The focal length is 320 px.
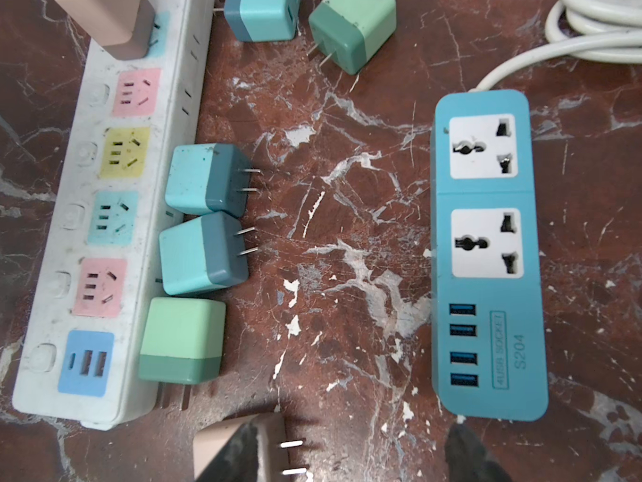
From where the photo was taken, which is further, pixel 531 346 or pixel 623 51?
pixel 623 51

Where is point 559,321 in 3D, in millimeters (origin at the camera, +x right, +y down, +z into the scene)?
(134, 42, 166)

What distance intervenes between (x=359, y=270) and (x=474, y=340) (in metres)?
0.08

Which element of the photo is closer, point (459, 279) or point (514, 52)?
point (459, 279)

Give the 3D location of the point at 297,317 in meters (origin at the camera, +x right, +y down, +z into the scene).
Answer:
(-0.014, 0.046, 0.205)

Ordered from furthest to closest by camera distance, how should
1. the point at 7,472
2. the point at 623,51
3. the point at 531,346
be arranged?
the point at 7,472, the point at 623,51, the point at 531,346

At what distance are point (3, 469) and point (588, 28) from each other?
464 millimetres

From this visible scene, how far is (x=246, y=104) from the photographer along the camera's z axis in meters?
0.25

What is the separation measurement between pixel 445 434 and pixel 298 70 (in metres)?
0.25

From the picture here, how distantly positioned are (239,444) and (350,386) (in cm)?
11.6

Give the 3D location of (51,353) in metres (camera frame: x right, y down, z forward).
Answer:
(-0.166, 0.065, 0.210)

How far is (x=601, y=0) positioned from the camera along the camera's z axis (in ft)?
0.56

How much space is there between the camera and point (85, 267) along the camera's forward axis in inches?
8.62

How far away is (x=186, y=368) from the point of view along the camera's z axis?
18.9 centimetres

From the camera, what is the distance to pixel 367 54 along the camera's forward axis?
0.22 metres

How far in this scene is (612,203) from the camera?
0.17 meters

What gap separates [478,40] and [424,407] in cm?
22.5

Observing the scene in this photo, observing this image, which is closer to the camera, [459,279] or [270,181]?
[459,279]

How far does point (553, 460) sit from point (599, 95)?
7.90 inches

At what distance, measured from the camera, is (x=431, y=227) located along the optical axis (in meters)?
0.19

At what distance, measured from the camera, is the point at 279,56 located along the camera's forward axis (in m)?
0.25

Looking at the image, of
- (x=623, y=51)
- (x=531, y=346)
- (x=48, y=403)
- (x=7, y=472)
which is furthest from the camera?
(x=7, y=472)

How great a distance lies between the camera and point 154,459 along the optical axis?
0.689 feet
